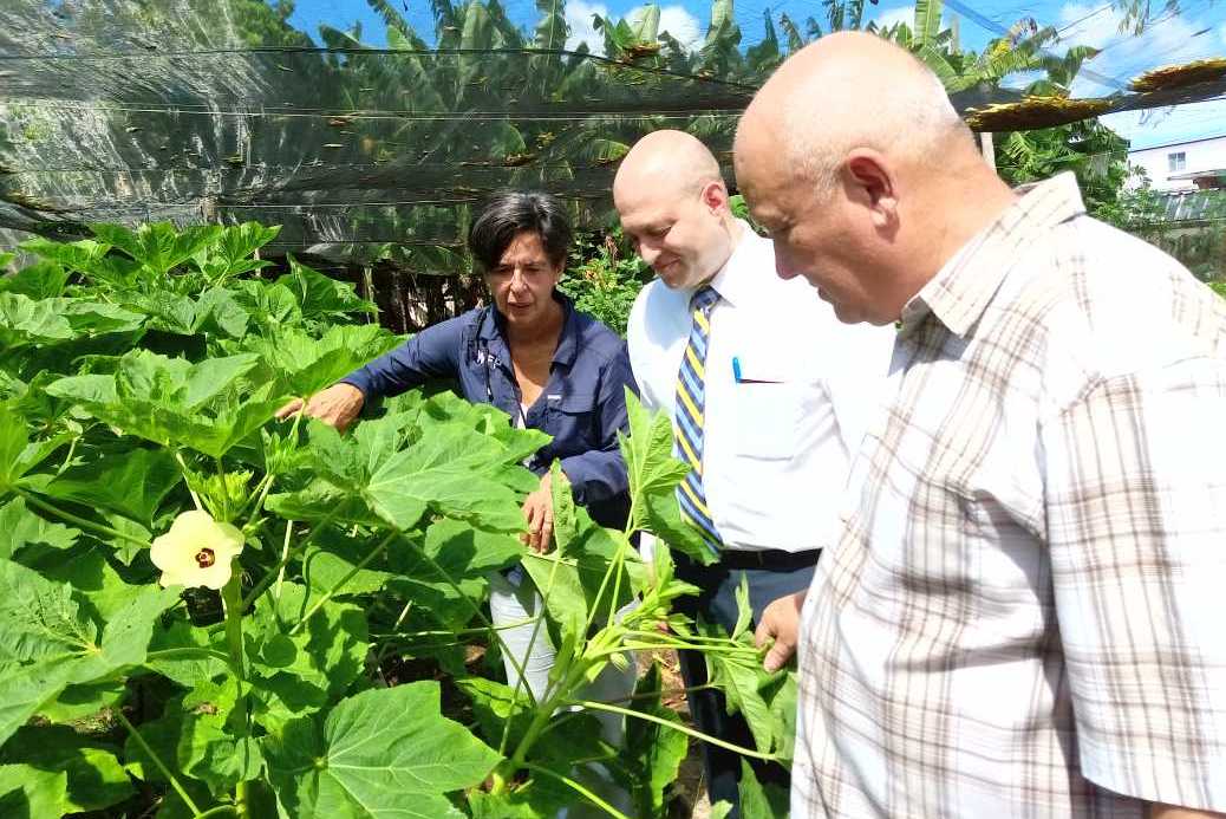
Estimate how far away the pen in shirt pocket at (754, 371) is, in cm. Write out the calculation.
Opposite edges: (731, 368), (779, 369)
True size ≈ 10.8 cm
Size in the image = √((779 − 731)² + (369 − 368)²) = 48 px
Focal length ≈ 1030 px
Distance from the camera = focal length × true size ÷ size in the image = 1030 × 10.8 ÷ 48 = 231.8 cm
